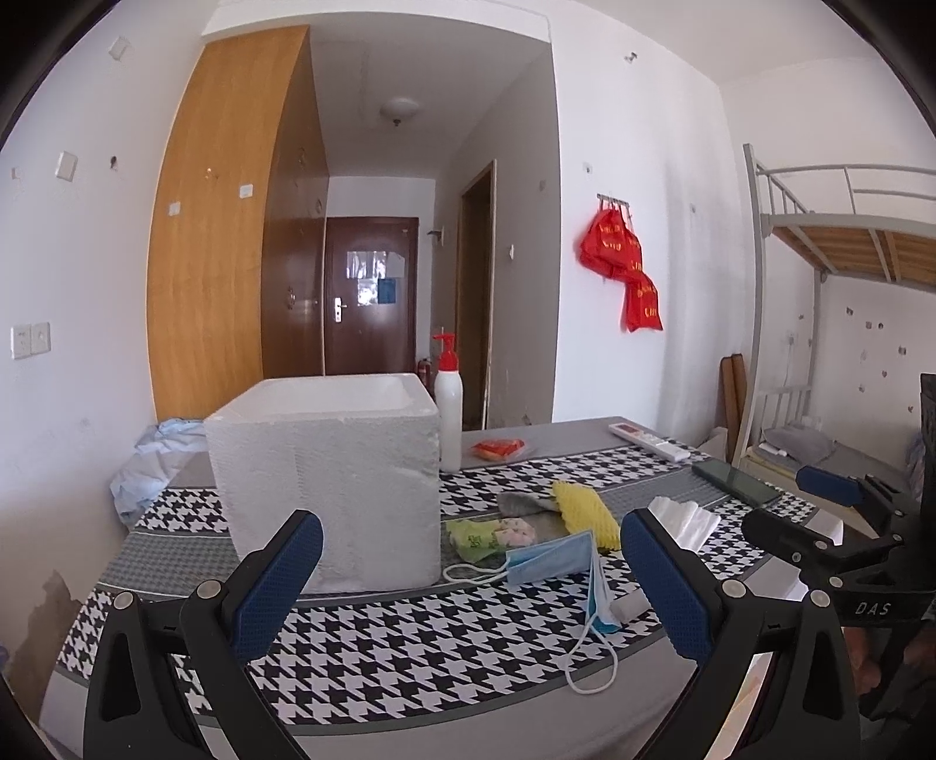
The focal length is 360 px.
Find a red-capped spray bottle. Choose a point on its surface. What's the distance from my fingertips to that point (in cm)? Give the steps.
Where the fingertips would meet: pixel (470, 501), depth ≈ 13.1 cm
Red-capped spray bottle: pixel (450, 391), depth ≈ 49.9 cm
Ahead = object depth − fingertip depth = 49.9 − 13.1 = 36.8 cm
Right of the fingertips ≈ -2.8 cm
Down from the fingertips ≈ -5.6 cm
Total distance = √(ahead² + right² + down²) = √(36.8² + (-2.8)² + (-5.6)²) = 37.3 cm
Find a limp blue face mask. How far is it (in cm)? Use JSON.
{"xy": [567, 555], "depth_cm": 29.7}
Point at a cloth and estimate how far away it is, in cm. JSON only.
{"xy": [164, 449], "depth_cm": 101.0}
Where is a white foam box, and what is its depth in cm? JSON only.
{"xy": [346, 449], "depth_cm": 24.0}
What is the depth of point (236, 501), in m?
0.23
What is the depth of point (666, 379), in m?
1.84
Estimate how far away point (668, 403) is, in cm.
188.5
